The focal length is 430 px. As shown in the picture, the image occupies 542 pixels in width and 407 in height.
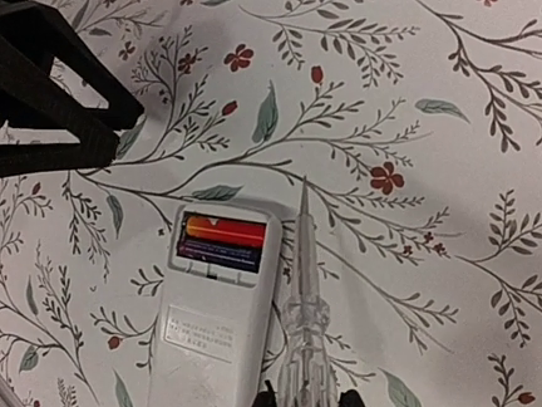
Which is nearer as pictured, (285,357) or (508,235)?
(508,235)

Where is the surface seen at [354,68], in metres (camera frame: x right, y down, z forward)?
(0.039, -0.064, 0.193)

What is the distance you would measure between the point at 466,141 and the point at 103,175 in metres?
0.20

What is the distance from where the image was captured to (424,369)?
0.16 m

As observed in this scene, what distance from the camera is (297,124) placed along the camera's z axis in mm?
200

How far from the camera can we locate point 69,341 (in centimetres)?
24.6

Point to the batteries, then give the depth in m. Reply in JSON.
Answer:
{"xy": [223, 241], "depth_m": 0.192}

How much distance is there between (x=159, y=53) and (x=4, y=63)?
126mm

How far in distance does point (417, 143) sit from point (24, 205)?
0.28 m

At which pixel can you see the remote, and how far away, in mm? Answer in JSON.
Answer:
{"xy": [207, 353], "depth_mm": 182}

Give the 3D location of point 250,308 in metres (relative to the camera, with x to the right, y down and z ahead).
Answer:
(-0.009, 0.044, 0.178)

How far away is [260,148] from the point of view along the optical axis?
8.14 inches

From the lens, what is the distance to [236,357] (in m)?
0.18

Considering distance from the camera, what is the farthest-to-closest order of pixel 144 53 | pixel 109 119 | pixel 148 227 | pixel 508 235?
pixel 144 53, pixel 148 227, pixel 109 119, pixel 508 235

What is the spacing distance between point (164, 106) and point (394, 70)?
130mm

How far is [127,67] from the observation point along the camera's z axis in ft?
0.86

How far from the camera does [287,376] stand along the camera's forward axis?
182 mm

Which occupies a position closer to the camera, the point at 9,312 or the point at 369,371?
the point at 369,371

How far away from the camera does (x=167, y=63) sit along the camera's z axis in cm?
24.5
